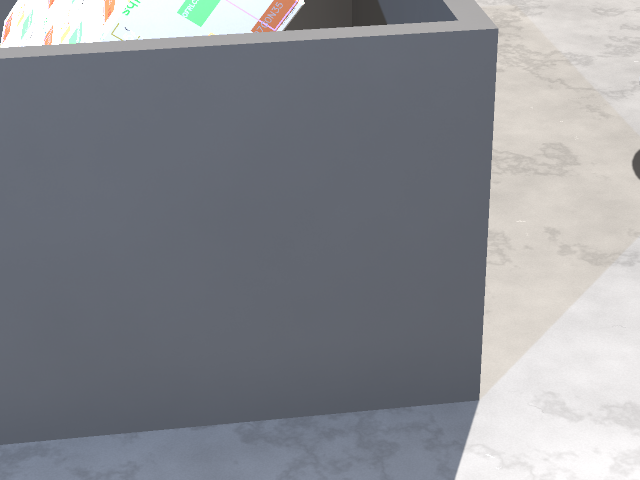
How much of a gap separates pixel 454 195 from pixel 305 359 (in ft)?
0.312

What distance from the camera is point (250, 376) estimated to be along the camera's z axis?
0.506 metres

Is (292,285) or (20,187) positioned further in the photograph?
(292,285)

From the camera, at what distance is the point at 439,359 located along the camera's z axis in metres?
0.514

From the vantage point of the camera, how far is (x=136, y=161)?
45.4 cm

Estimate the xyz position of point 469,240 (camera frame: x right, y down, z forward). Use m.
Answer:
(0.061, 0.000, 0.489)

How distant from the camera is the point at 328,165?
0.465 metres

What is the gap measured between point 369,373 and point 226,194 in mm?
106

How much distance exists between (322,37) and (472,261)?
116 mm

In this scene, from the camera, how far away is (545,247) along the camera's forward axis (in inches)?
25.64

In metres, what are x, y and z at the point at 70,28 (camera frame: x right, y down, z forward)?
(-0.109, -0.093, 0.522)

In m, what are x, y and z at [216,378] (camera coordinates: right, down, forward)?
(-0.044, 0.059, 0.504)

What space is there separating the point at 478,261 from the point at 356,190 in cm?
6.3

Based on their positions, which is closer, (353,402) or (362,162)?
(362,162)

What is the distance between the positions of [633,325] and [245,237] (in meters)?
0.214

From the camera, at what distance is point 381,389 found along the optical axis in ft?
1.699

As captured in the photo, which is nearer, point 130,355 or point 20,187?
point 20,187

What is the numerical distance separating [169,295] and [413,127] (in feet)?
0.391

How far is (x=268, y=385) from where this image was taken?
509 millimetres

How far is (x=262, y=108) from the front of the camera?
1.478 feet

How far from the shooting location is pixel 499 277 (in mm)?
623
